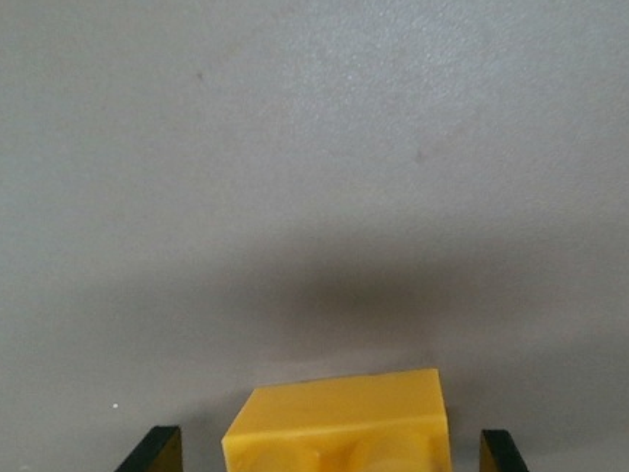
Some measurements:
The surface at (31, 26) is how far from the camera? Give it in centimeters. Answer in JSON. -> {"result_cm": 18.6}
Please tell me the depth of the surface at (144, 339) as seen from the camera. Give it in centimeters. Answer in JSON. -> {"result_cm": 19.4}
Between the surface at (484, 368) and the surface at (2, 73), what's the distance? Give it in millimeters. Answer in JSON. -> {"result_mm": 182}
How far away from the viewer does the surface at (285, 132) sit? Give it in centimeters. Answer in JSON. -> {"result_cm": 17.9}
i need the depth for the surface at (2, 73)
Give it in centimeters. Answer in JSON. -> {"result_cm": 18.9}
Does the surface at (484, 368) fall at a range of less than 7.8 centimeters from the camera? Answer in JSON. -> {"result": false}
